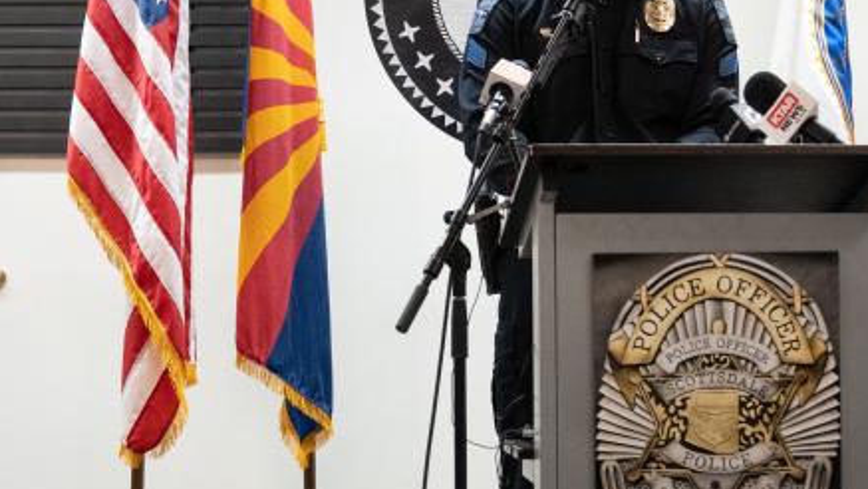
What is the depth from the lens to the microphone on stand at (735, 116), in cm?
260.7
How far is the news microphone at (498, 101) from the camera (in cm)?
199.4
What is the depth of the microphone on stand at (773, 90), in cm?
198.5
